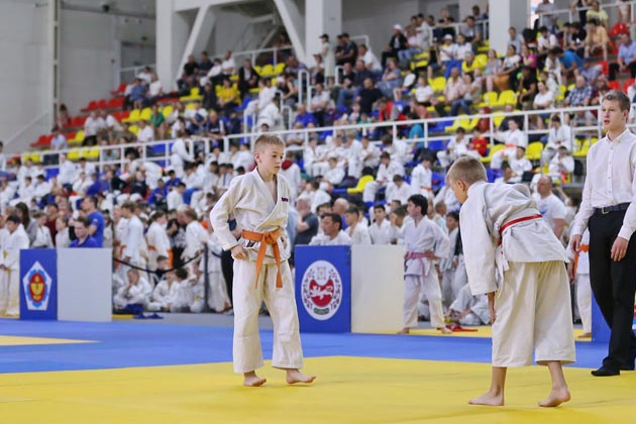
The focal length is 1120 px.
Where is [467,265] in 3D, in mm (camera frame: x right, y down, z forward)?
(789, 279, 5878)

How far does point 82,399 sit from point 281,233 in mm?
1732

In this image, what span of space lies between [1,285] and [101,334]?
449 cm

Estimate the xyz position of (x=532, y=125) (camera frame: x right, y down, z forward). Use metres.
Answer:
(3.79, -1.52, 19.69)

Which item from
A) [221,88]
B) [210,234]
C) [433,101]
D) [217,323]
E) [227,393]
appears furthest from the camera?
[221,88]

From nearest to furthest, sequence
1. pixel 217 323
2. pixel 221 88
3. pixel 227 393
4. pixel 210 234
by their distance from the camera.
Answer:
pixel 227 393
pixel 217 323
pixel 210 234
pixel 221 88

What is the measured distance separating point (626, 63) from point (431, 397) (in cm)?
1588

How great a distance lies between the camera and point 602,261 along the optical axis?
25.0 feet

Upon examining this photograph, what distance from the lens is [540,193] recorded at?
13337mm

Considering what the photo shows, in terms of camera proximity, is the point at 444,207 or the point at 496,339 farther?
the point at 444,207

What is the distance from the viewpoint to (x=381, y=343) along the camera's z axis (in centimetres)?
1103

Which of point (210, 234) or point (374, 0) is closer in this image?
point (210, 234)

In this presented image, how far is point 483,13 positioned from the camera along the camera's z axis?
2633 cm

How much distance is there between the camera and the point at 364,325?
12.8 metres

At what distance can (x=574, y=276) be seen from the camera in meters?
12.0

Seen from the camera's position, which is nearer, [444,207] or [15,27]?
[444,207]

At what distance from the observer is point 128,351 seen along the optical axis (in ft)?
33.1

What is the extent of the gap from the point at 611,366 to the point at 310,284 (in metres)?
6.10

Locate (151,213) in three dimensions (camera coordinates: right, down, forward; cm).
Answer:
(-297, 3, 2002)

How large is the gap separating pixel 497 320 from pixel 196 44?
25381 mm

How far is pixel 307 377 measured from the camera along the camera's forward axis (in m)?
7.17

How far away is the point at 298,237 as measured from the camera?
1562 centimetres

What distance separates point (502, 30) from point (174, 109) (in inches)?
346
